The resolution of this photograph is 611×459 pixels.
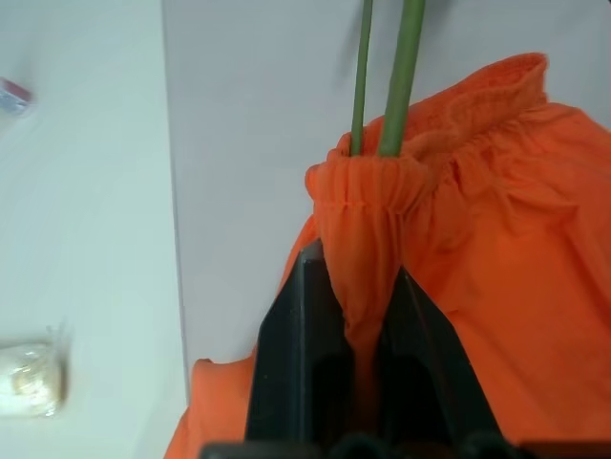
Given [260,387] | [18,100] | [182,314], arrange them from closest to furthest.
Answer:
1. [260,387]
2. [182,314]
3. [18,100]

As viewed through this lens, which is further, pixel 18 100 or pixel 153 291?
pixel 18 100

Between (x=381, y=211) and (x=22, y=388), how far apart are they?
434mm

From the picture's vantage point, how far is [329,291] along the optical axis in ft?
0.211

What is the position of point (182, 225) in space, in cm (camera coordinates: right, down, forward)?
(-11.2, -0.5, 34.8)

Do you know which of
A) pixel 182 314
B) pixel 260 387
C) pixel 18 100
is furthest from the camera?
pixel 18 100

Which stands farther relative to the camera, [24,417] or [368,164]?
[24,417]

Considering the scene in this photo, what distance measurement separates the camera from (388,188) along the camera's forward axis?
0.062 meters

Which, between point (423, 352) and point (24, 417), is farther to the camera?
point (24, 417)

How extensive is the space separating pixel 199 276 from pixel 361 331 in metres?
0.282

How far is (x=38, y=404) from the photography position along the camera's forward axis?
353 mm

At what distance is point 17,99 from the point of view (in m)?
0.487

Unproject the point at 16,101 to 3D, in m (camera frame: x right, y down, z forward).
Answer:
(-0.378, -0.169, 0.488)

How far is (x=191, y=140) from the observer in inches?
14.57

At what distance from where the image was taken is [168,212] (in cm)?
35.9

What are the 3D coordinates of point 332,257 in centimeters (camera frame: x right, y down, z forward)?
(0.5, 0.5, 6.5)

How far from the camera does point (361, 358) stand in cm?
6.4

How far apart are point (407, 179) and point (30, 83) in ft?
2.025

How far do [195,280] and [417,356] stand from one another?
29.0cm

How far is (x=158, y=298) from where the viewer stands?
0.337 m

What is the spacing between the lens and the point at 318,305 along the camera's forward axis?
62 millimetres

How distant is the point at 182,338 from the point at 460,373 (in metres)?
0.292

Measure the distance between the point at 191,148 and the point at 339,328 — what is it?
0.342m
